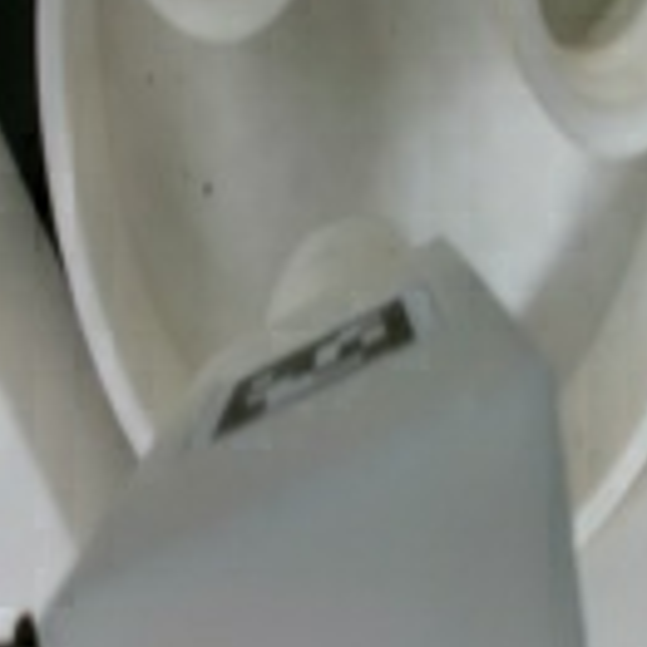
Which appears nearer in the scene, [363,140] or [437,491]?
[437,491]

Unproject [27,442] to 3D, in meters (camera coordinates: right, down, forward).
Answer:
(-0.046, 0.010, 0.122)

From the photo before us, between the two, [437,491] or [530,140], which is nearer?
[437,491]

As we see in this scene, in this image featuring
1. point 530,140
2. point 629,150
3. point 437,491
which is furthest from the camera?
point 530,140

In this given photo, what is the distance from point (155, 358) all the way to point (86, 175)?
20mm

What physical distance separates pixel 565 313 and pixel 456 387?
91 millimetres

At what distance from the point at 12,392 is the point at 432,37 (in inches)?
2.97

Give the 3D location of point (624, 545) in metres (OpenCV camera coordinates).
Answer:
(0.048, 0.020, 0.125)

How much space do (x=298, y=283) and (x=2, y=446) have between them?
0.166 ft

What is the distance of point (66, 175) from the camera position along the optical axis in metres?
0.116

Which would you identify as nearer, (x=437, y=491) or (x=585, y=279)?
(x=437, y=491)

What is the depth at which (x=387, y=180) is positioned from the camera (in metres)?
0.137

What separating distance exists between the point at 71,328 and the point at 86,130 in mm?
31

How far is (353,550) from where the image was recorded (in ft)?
0.175

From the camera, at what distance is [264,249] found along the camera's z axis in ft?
0.461

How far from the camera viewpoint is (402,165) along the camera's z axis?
13.7cm

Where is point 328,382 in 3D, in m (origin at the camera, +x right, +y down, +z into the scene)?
(0.000, 0.003, 0.071)

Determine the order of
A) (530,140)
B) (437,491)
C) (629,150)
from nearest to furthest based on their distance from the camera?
(437,491), (629,150), (530,140)

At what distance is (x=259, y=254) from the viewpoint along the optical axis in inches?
5.54

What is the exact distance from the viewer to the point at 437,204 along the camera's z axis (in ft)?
0.453

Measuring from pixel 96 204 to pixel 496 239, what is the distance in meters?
0.068

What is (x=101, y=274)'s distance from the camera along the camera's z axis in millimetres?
120

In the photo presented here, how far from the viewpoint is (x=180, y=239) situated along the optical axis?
137mm
